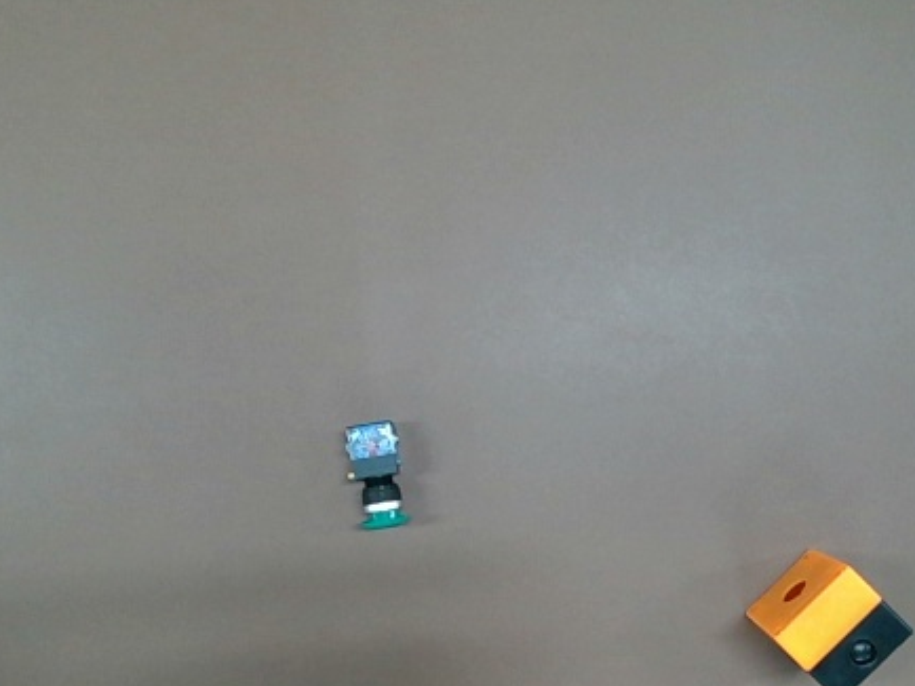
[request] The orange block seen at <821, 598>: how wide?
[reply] About 70 mm
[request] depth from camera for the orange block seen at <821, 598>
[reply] About 552 mm
